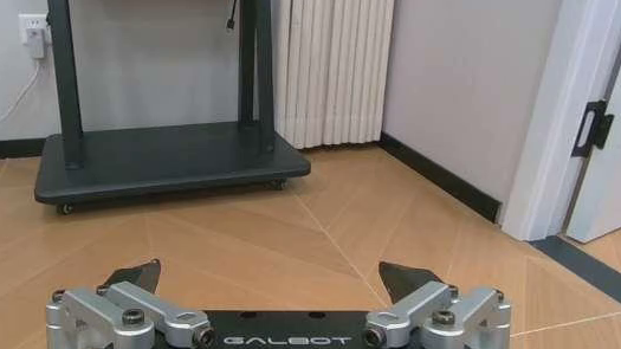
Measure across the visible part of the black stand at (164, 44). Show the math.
Real span ≈ 55.0 cm
Edge pixels: (53, 44), (271, 44)
Span in pixels = 271 − 53 = 218 px
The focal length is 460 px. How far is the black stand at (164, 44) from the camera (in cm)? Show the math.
Depth = focal length × real span / span in pixels = 460 × 55.0 / 218 = 116.1 cm
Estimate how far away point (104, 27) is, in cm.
138.4
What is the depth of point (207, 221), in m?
1.124
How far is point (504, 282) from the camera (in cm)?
91.6
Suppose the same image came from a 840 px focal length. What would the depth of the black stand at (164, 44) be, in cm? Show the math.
Depth = focal length × real span / span in pixels = 840 × 55.0 / 218 = 211.9 cm
